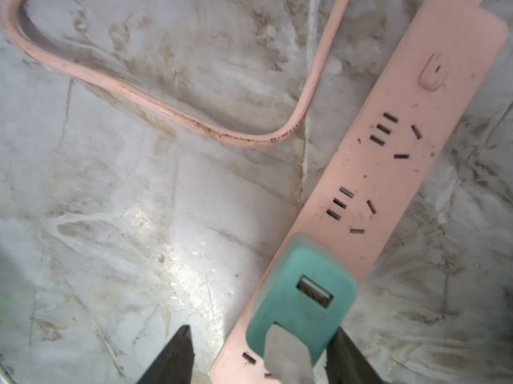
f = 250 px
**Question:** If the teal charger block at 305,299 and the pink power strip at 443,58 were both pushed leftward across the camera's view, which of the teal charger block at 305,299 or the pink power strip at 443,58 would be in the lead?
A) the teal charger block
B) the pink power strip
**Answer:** A

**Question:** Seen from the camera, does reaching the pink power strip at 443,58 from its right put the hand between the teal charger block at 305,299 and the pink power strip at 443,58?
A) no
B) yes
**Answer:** A

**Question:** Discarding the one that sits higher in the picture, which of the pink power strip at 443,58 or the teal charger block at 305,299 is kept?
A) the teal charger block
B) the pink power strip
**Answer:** A

